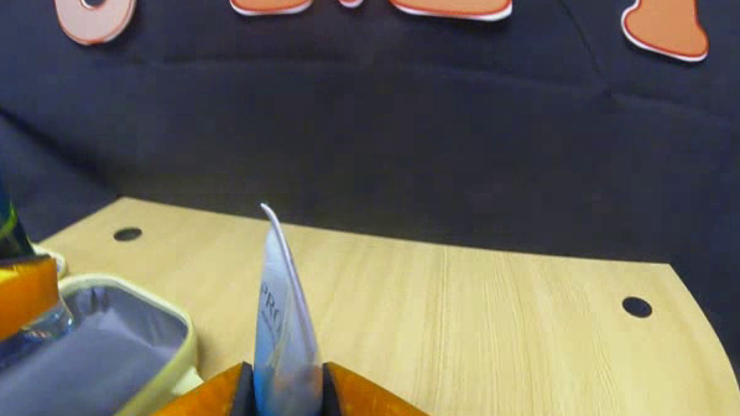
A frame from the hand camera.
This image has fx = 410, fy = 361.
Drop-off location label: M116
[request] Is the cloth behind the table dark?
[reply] Yes, it's dark.
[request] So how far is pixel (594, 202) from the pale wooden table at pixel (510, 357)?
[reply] 29.8 cm.
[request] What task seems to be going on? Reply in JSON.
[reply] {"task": "moving a thin, pale packet held in a gripper, perhaps to or from an open case"}
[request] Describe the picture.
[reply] An orange and black gripper holds a thin, pale packet over a light wooden table, with an open grey-lined case at the left and a dark cloth behind.
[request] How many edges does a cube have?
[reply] A cube has 12 edges.
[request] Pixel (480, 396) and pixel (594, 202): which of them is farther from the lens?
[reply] Pixel (594, 202).
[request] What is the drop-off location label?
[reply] M116
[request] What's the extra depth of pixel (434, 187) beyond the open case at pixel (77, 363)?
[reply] 26.7 cm.
